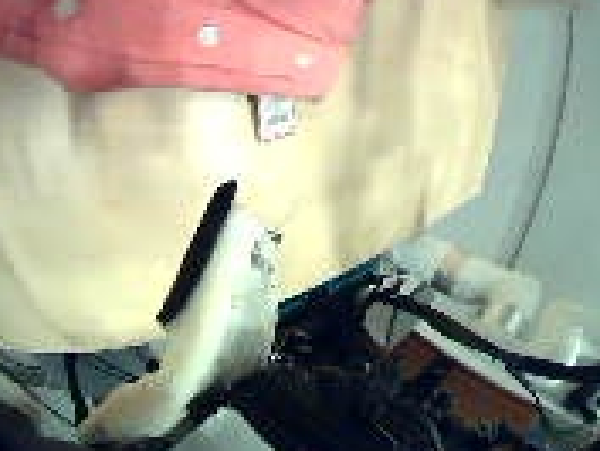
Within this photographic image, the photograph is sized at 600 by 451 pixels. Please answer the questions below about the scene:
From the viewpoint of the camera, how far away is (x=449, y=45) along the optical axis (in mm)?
308

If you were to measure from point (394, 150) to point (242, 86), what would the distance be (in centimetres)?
27.7

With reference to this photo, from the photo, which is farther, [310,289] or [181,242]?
[310,289]

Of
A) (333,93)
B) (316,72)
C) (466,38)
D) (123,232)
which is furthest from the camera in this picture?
(466,38)

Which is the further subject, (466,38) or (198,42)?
(466,38)

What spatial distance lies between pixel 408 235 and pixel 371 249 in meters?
0.116

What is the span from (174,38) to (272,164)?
0.535 ft

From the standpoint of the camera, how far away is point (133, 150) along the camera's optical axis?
18.5 centimetres

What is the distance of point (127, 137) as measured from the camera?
177 mm

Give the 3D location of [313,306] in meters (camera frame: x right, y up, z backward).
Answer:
(0.023, -0.164, -0.533)

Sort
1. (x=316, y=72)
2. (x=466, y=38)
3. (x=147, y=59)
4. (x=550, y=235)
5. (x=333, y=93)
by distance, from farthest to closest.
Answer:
1. (x=550, y=235)
2. (x=466, y=38)
3. (x=333, y=93)
4. (x=316, y=72)
5. (x=147, y=59)

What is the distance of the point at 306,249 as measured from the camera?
35.2 centimetres

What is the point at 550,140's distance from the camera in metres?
0.710

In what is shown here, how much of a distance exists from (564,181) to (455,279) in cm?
86.6

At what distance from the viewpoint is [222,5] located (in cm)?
10.2

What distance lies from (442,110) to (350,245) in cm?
28.5

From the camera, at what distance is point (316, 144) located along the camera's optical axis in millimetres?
274

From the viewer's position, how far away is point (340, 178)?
0.320m

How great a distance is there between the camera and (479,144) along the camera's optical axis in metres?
0.543

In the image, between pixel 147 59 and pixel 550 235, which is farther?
pixel 550 235

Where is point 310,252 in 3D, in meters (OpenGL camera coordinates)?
(0.013, -0.037, -0.359)

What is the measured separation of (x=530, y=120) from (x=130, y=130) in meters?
1.268

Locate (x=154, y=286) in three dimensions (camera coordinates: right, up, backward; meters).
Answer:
(-0.149, -0.073, -0.262)
